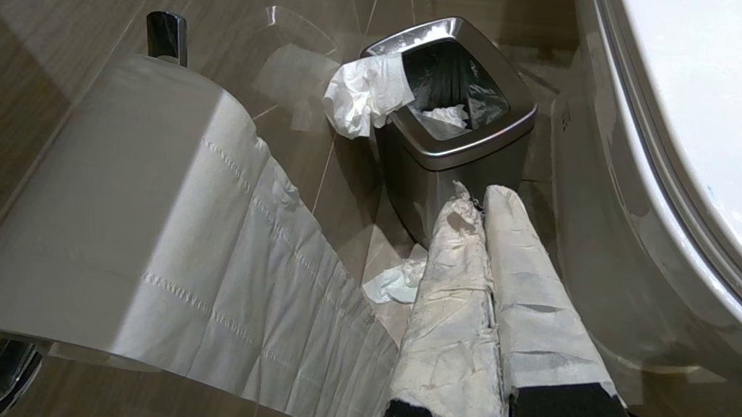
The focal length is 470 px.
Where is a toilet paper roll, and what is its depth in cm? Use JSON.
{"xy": [160, 262], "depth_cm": 14.8}
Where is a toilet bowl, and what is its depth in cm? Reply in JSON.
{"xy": [725, 115], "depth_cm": 36.2}
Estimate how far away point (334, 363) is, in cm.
31.6
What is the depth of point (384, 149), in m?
0.627
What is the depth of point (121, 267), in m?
0.140
